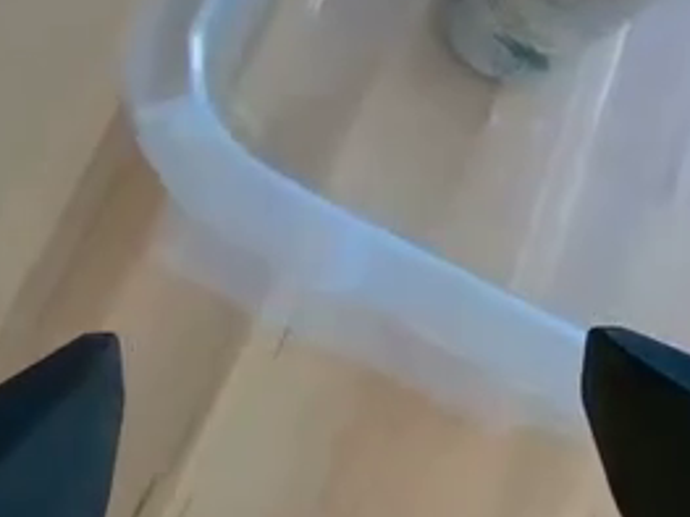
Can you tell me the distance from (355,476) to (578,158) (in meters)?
0.153

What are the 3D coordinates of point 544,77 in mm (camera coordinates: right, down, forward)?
(79, -72, 344)

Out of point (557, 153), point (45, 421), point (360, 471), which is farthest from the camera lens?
point (557, 153)

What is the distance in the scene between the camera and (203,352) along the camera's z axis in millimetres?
275

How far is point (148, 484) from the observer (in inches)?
10.28

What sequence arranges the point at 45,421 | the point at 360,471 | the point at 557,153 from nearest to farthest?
the point at 45,421 → the point at 360,471 → the point at 557,153

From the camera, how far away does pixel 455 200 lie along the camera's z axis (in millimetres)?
318

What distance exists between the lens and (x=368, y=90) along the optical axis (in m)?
0.315

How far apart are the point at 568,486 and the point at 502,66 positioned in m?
0.156

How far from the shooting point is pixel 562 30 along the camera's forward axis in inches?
11.63

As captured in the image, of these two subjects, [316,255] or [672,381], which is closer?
[672,381]

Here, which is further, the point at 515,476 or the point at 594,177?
the point at 594,177

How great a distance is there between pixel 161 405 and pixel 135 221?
0.196 feet

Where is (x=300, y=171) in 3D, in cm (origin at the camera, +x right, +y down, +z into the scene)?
(-1.6, -3.1, 30.0)

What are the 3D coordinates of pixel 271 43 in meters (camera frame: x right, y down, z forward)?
(-0.027, -0.078, 0.306)

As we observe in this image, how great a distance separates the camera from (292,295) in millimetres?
290

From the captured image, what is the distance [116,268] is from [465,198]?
0.130 meters

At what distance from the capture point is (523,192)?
329 millimetres

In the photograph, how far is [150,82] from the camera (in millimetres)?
287

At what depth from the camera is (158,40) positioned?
292 mm

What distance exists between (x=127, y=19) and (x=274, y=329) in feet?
0.386

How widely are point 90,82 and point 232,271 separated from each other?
0.259ft
